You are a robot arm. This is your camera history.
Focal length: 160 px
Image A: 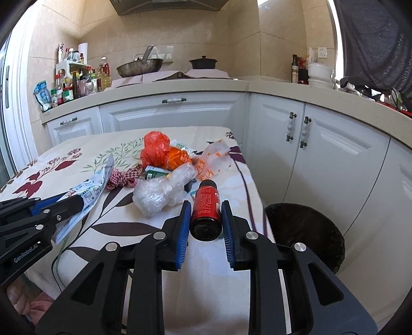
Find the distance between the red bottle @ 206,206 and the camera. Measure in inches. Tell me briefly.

Roughly 4.5 in.

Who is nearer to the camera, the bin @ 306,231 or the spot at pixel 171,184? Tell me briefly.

Closer: the spot at pixel 171,184

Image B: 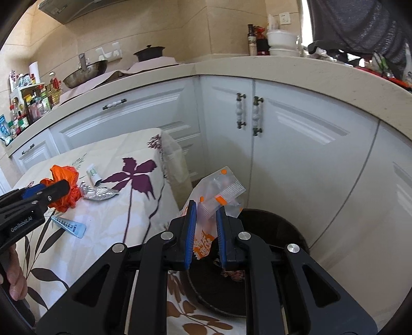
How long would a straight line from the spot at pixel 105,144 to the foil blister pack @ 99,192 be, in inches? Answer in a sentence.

It's about 10.1 in.

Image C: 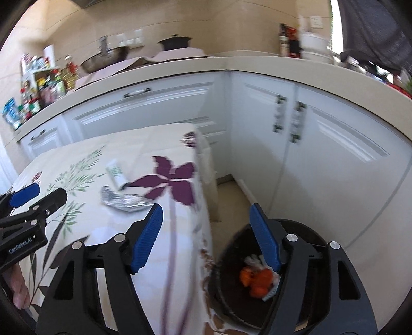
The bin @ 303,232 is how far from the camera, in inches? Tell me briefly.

Approximately 12.4 in.

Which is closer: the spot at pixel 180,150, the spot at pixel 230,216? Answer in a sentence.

It's the spot at pixel 180,150.

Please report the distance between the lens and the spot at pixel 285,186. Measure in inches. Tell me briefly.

About 19.9 in.

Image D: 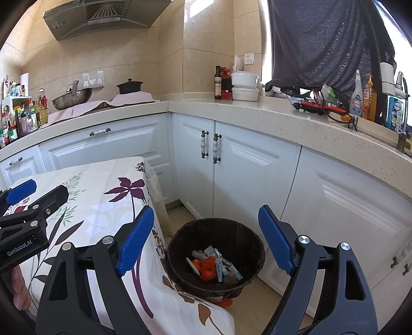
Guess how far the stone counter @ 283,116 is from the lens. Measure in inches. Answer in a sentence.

The camera is 12.7 in from the stone counter @ 283,116.

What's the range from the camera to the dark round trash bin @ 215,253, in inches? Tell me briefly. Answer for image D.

19.3 in.

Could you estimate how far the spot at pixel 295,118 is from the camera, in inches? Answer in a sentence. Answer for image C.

The spot at pixel 295,118 sits about 14.0 in away.

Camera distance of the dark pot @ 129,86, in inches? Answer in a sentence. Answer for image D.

I'd estimate 34.8 in.

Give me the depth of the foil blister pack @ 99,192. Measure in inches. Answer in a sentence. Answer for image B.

Its depth is about 8.4 in.

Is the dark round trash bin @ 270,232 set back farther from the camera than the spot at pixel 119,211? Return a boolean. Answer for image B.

True

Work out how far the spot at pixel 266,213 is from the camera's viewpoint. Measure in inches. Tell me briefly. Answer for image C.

Somewhere near 26.7 in.

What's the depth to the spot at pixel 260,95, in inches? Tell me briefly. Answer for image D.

Roughly 37.9 in from the viewpoint.

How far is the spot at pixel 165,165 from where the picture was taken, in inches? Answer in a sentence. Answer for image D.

The spot at pixel 165,165 sits about 39.0 in away.

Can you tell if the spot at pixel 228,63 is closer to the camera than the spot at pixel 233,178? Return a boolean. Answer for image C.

True

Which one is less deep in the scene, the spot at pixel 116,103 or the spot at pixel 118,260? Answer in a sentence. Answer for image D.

It's the spot at pixel 118,260.

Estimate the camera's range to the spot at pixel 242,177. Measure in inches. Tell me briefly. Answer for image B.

Around 25.5 in.

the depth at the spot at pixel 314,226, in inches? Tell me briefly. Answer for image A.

Approximately 15.1 in.

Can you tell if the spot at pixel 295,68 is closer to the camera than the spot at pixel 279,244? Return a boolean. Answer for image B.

True

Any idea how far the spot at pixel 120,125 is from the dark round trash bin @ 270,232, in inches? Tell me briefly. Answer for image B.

Roughly 29.0 in.

